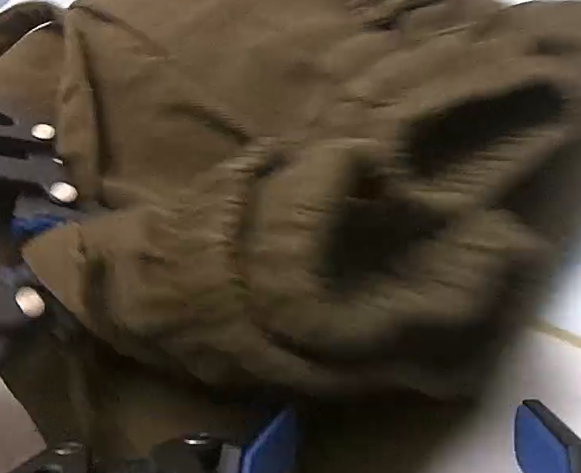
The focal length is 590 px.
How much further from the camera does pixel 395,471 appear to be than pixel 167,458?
about 78 millimeters
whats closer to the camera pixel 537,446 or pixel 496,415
pixel 537,446
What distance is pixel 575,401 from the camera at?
about 160 millimeters
